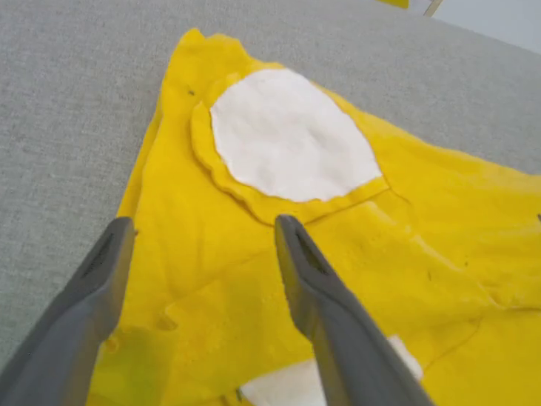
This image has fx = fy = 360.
(1) Estimate the camera's range to the garment near (383, 261).
Solution: 14.2 centimetres
(2) The spot at pixel (223, 208) — depth?
Solution: 13.8 centimetres
(3) Depth reading at the spot at pixel (249, 383)?
Solution: 10.9 centimetres
(4) How far off is the garment near (383, 261) from the spot at pixel (369, 264)?
Solution: 0.5 centimetres
(5) Checking: how far is the spot at pixel (4, 141) from my camera right now?
Solution: 13.2 centimetres
(6) In this picture, how far from the camera is the spot at pixel (125, 198)?
Solution: 13.4 centimetres
(7) I want to know how far the spot at pixel (369, 264) is from the camera.
Solution: 14.1 centimetres
(8) Say how far the spot at pixel (7, 181) is from the spot at pixel (223, 208).
Solution: 8.6 centimetres
